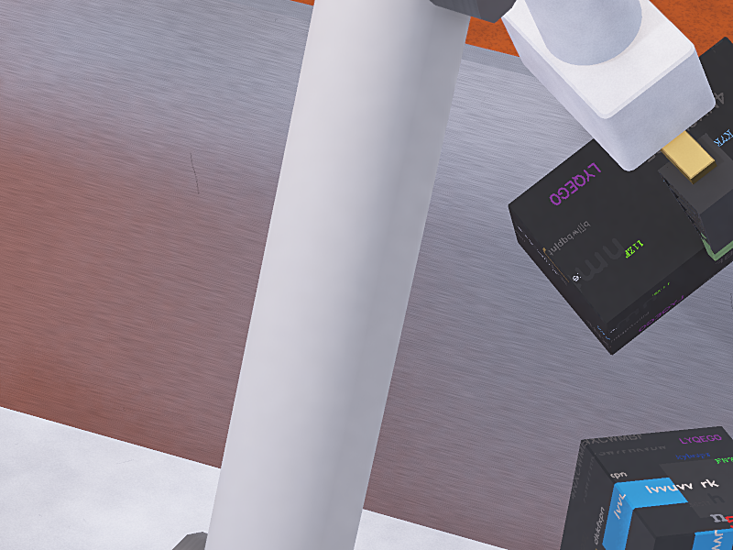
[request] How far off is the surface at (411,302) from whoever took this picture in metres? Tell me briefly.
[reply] Looks like 1.67m.
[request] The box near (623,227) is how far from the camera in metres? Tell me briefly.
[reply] Maybe 1.48m.
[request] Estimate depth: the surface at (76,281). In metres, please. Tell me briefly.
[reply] Maybe 1.74m.
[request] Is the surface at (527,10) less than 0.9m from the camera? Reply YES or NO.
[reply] NO
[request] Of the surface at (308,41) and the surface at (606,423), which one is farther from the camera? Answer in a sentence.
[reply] The surface at (606,423), it's more distant.
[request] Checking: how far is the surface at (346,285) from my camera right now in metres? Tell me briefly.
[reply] Looks like 1.07m.
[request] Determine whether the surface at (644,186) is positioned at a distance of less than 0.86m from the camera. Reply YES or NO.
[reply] NO
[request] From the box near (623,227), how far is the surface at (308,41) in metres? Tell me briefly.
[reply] About 0.45m, straight-line.
